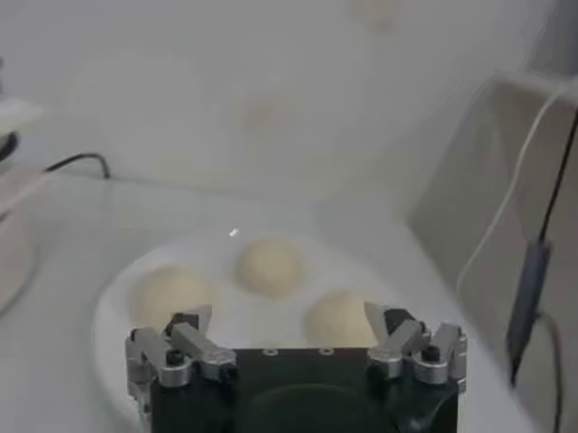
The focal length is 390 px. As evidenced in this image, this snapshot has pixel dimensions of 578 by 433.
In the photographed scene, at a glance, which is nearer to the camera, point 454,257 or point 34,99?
point 34,99

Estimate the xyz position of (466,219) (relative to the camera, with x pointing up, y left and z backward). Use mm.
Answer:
(-5, -322, -717)

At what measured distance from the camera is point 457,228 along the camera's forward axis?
28.58 inches

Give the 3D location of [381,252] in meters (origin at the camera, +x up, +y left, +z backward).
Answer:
(-0.053, -0.137, -0.580)

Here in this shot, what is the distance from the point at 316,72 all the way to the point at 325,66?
0.054ft

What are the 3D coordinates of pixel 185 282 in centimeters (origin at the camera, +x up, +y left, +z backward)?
(-7.0, 10.9, -40.1)

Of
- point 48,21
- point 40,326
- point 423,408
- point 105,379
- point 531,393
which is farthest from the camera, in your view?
point 531,393

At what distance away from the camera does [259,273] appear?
472mm

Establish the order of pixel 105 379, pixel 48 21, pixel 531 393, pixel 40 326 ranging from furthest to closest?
pixel 531 393 → pixel 48 21 → pixel 40 326 → pixel 105 379

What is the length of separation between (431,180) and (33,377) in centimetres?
62.6

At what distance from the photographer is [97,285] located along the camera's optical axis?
418 millimetres

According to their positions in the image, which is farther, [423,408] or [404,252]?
[404,252]

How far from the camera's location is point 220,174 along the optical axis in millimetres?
680

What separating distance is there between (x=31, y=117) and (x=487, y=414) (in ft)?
1.54

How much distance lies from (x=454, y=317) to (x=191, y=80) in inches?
19.93

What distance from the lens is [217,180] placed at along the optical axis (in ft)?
2.25

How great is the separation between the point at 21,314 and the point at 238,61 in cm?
44.7

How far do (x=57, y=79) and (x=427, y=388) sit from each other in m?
0.69

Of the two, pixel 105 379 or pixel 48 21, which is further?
pixel 48 21

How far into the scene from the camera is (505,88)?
0.62 m

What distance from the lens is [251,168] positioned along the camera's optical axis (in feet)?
2.22

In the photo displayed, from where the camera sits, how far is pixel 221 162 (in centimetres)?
67.0

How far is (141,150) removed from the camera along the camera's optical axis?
660 mm
